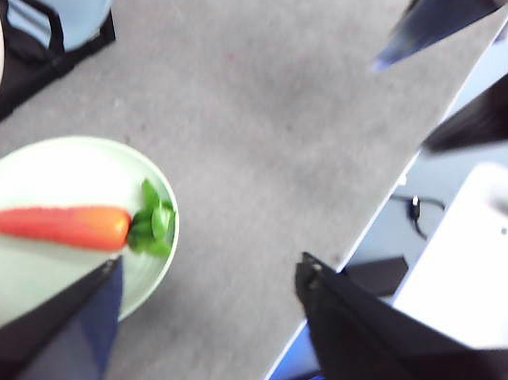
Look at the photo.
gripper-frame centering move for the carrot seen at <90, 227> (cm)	left 10.9, then down 10.5
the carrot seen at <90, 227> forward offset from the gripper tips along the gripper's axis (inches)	9.4
